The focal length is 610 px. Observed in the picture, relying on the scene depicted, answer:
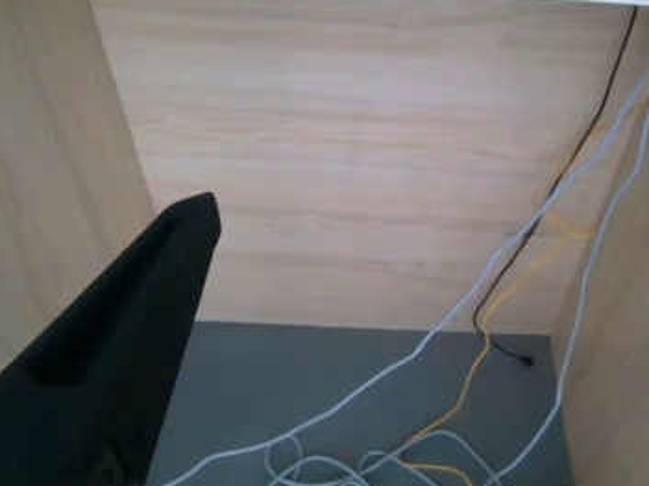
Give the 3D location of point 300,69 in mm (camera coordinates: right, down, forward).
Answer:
(-28, -227, 841)

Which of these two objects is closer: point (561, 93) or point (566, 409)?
point (561, 93)

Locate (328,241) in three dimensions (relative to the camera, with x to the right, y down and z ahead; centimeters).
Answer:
(1.1, -0.1, 106.7)

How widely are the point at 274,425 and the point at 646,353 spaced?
62.8cm

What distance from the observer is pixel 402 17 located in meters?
0.771

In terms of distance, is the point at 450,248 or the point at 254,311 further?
the point at 254,311

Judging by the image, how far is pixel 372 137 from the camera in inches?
35.63

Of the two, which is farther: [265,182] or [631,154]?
[265,182]

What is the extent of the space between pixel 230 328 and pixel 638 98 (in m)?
0.828

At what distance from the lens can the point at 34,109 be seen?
723 millimetres

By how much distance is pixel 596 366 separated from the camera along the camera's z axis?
944 millimetres

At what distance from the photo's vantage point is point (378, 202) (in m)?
0.992

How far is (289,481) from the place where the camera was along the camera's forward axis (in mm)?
1055

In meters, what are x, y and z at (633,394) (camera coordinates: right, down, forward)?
(0.418, 0.207, 0.807)

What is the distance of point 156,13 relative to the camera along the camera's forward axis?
0.813 meters

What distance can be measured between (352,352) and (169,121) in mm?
536

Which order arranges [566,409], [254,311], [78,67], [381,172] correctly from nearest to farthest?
[78,67] → [381,172] → [566,409] → [254,311]

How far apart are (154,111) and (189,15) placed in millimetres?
163

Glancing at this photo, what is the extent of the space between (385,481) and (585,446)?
33.2 cm

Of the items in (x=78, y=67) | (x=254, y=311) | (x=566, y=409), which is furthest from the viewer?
(x=254, y=311)

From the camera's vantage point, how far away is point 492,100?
834 mm

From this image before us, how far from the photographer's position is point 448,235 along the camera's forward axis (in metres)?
1.027

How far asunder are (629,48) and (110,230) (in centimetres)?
71.9
